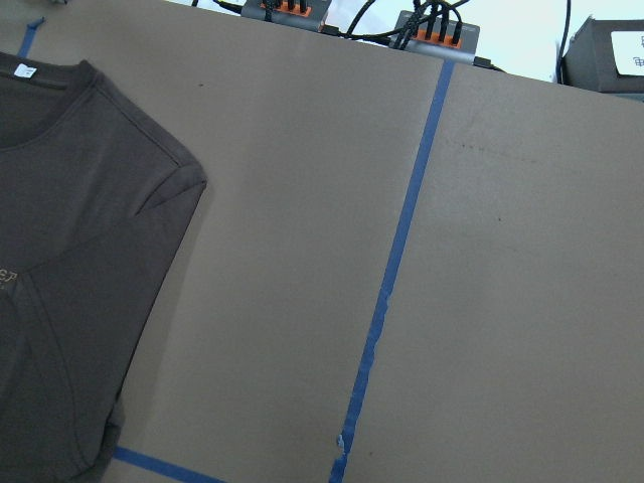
depth of pixel [432, 255] Answer: 389 millimetres
depth of pixel [140, 379] Answer: 381 millimetres
depth of pixel [318, 385] Answer: 371 millimetres
depth of pixel [560, 86] Answer: 414 millimetres
depth of pixel [571, 22] Answer: 531 millimetres
depth of pixel [471, 185] Answer: 400 millimetres
What is the distance between the camera and pixel [54, 159]? Answer: 428 millimetres
